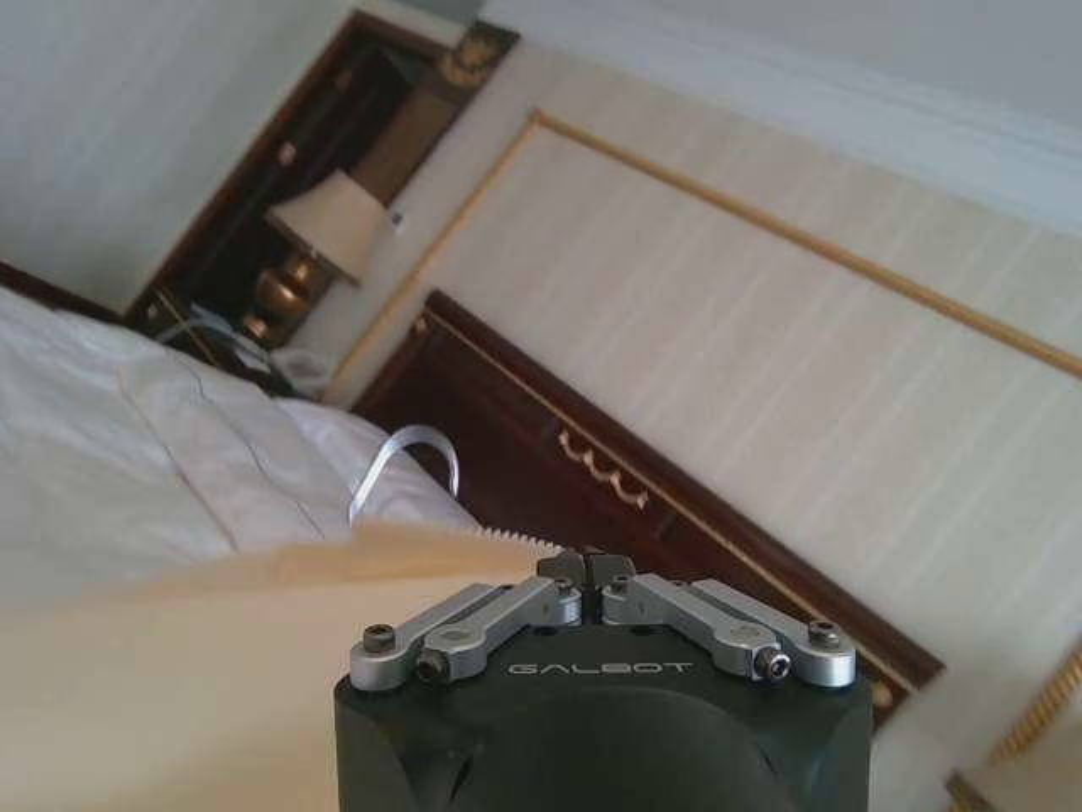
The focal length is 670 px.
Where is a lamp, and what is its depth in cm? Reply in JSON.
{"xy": [332, 224], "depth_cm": 247.6}
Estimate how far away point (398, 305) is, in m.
2.636
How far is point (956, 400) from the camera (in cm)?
169.6
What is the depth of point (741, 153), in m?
2.196
